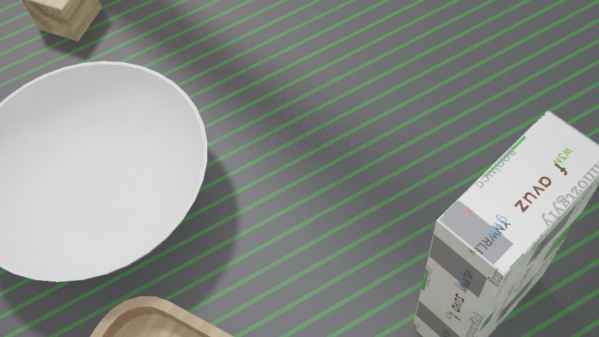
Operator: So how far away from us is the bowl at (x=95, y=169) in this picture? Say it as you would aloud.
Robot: sixty centimetres
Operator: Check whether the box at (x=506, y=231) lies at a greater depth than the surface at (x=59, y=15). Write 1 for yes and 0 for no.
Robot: 0
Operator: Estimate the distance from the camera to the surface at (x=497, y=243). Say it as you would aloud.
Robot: thirty-five centimetres
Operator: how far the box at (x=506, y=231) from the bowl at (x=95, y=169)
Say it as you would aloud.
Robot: thirty-seven centimetres
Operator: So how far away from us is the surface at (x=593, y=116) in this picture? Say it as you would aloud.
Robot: sixty centimetres
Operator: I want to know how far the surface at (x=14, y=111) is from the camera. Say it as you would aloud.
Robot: fifty-nine centimetres
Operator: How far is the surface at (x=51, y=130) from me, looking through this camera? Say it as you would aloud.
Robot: sixty-one centimetres
